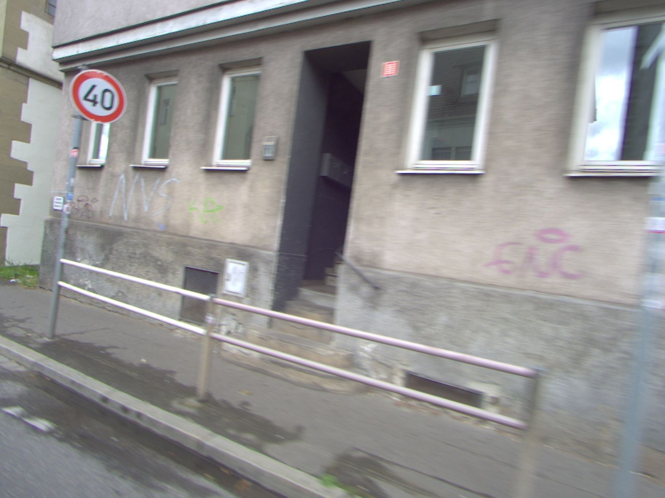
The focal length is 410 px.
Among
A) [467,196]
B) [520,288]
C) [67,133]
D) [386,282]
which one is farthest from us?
[67,133]

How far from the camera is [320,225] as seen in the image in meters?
6.26

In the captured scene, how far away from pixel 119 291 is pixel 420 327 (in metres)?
4.96

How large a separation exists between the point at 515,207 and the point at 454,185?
1.97 feet

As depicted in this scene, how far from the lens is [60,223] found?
746 cm

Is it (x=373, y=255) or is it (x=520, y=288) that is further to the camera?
(x=373, y=255)

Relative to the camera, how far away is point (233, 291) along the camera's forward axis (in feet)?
17.6

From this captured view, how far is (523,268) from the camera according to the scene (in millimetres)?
3749

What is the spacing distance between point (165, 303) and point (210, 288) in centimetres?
69

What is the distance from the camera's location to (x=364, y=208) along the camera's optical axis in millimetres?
4530

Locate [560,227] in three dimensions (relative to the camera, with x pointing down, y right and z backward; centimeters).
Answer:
(-18, 199, -364)

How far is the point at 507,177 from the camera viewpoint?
3.87 metres

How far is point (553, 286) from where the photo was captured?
3.63 metres

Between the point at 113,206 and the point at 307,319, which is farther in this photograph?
the point at 113,206

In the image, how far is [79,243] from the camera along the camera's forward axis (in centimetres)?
715

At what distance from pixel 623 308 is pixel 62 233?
8.40 metres

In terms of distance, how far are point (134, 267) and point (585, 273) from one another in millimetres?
5982

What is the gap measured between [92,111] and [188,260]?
2.12 m

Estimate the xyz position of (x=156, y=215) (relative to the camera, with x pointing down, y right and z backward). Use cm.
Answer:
(-50, -272, -627)

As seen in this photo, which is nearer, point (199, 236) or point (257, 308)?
point (257, 308)

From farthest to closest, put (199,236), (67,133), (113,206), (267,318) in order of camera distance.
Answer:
(67,133), (113,206), (199,236), (267,318)

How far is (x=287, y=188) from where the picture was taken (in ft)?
17.0

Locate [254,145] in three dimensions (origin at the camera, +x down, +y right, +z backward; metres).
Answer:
(-1.32, -1.05, -5.46)
